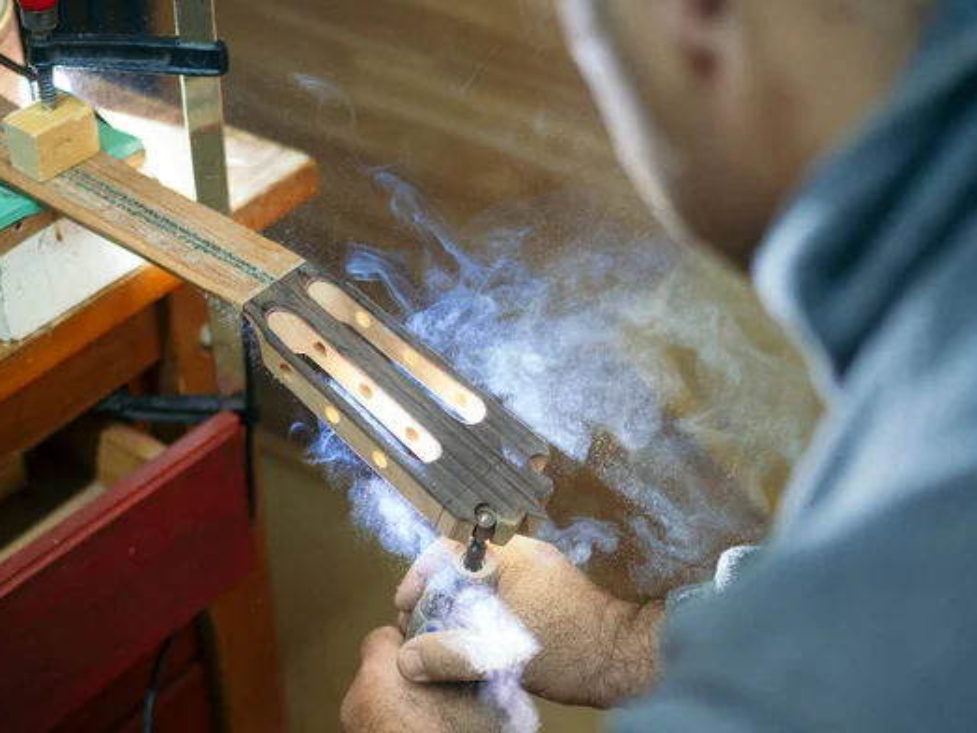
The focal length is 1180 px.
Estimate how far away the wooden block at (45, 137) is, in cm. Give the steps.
Endpoints: (7, 154), (95, 118)
Physical size ≈ 6.7 cm
Size in pixels = √((95 − 7)² + (154 − 118)²) = 95 px
Distance from the camera = focal length × physical size / size in pixels = 1180 × 6.7 / 95 = 83.2 cm
